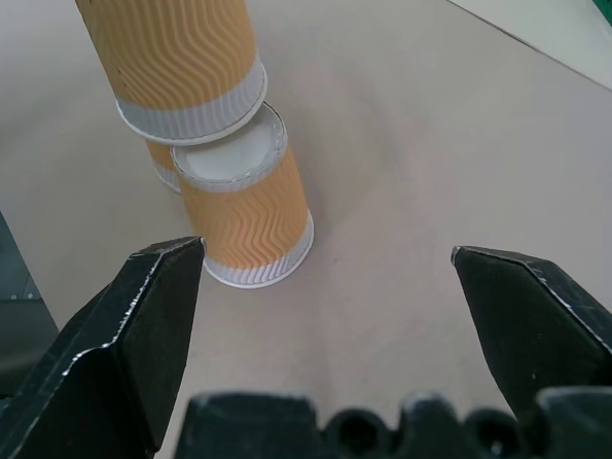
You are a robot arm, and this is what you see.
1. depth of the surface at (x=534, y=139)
~11.0 inches.
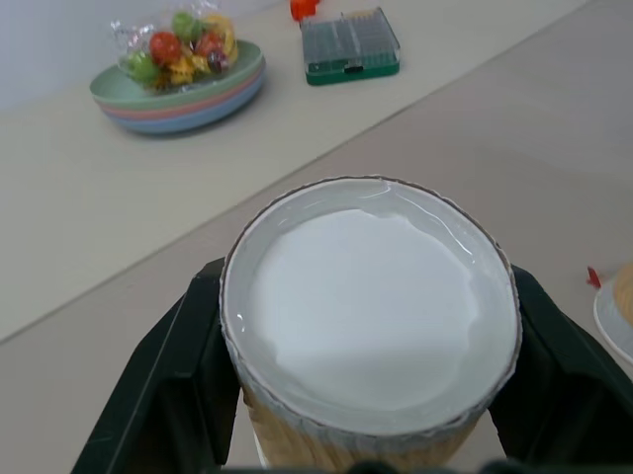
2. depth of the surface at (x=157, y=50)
~15.3 inches.
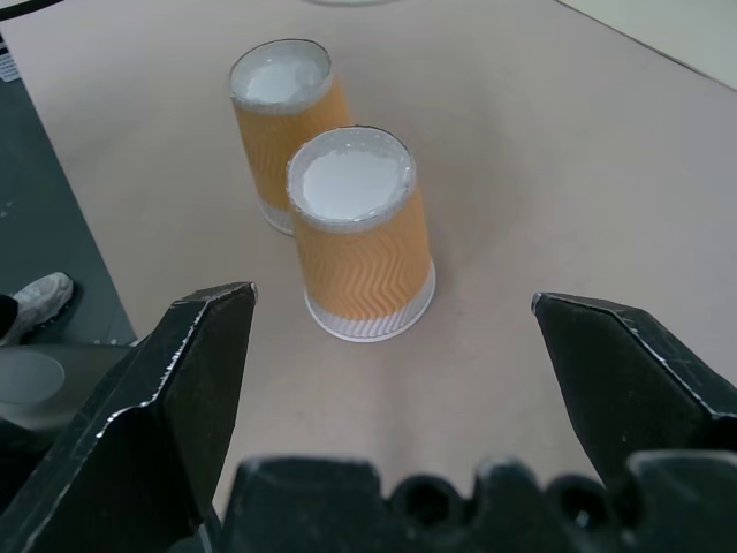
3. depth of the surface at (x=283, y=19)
~15.6 inches.
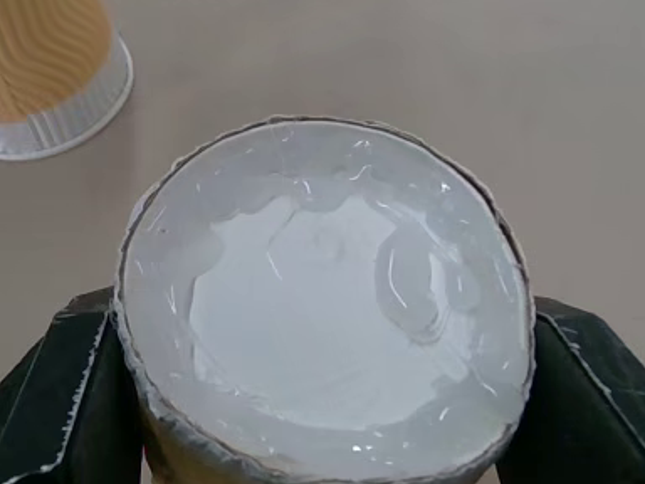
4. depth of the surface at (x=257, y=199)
~3.6 inches.
